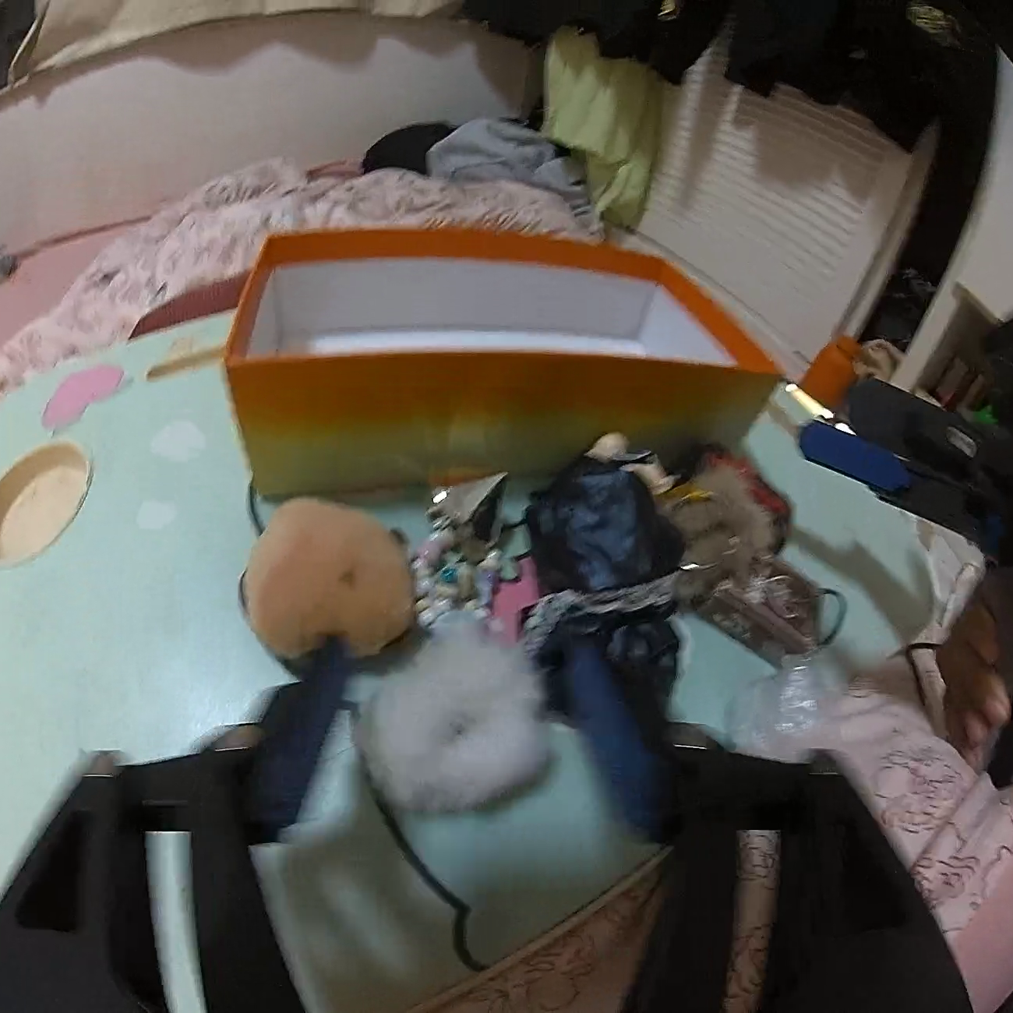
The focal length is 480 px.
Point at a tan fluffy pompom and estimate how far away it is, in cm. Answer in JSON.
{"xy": [327, 573], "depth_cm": 13.3}
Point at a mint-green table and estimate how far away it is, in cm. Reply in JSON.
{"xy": [72, 625], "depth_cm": 13.7}
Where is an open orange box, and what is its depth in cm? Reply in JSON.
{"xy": [502, 404], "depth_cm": 16.3}
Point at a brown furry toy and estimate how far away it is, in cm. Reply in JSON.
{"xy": [734, 524], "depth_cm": 15.5}
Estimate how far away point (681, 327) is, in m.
0.246
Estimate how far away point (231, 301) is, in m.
0.295
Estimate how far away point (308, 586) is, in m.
0.130
